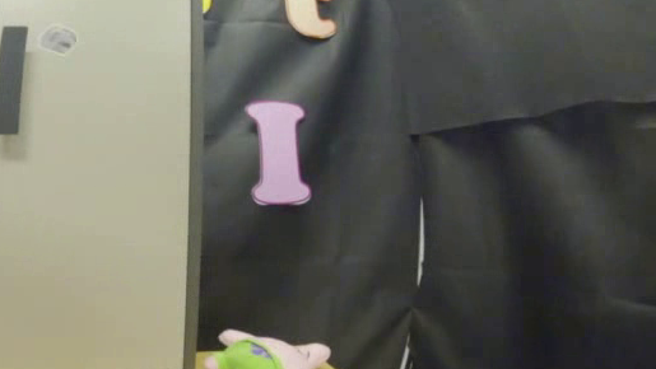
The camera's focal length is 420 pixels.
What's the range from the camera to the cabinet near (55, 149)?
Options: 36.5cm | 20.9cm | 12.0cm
36.5cm
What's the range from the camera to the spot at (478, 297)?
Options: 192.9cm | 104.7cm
104.7cm
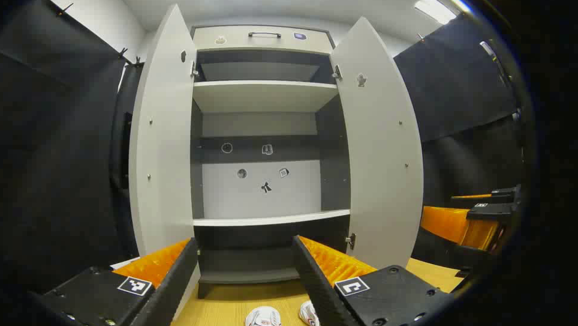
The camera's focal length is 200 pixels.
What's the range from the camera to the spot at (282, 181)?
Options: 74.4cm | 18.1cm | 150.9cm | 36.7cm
74.4cm
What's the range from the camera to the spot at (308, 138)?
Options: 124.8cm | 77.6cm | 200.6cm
77.6cm
